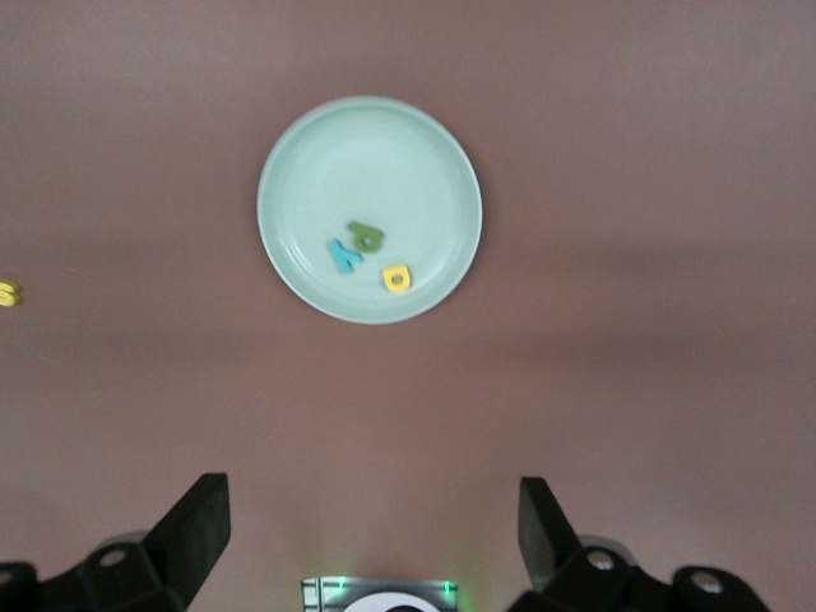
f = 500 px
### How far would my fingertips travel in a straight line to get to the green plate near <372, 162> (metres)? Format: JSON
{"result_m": 0.331}

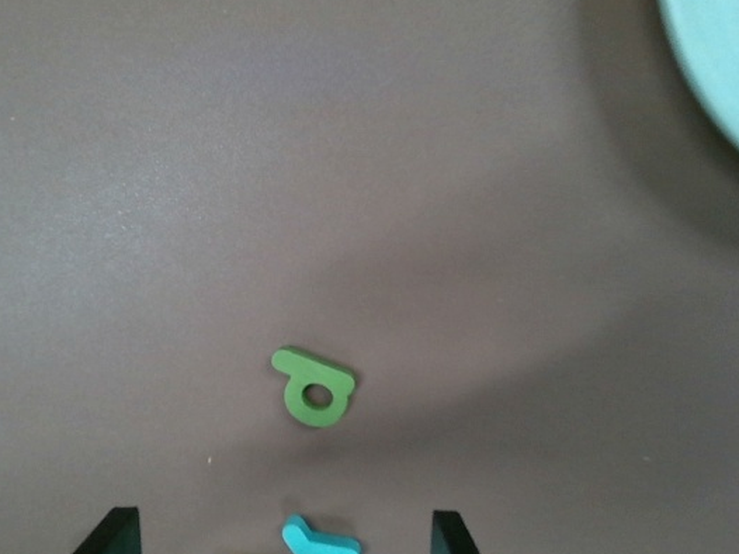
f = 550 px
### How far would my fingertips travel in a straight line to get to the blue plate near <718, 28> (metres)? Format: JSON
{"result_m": 0.201}

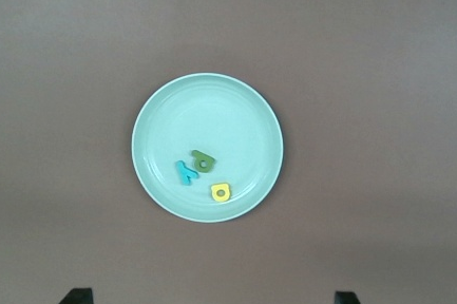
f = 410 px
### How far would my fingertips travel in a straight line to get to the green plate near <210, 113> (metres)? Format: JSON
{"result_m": 0.395}

